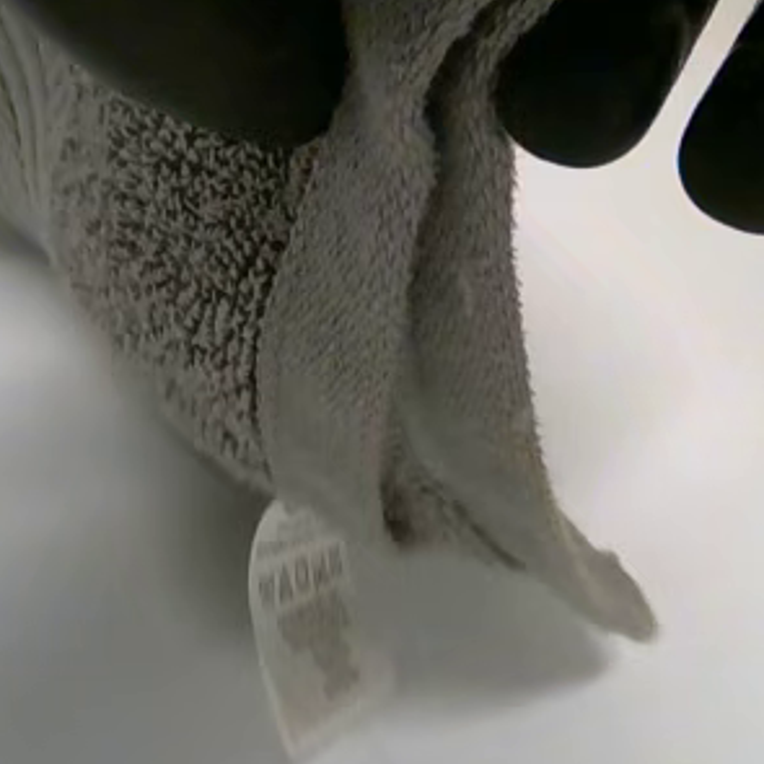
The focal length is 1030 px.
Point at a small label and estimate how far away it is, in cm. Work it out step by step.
Pixel: (309, 628)
Opposite edges: (268, 506), (343, 729)
Apparent size = √((343 − 268)² + (729 − 506)²) = 235 px
True size ≈ 4.5 cm
Distance from the camera = focal length × true size ÷ apparent size = 1030 × 4.5 ÷ 235 = 19.7 cm
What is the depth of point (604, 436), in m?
0.285
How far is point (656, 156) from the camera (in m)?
0.401
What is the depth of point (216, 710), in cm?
18.3
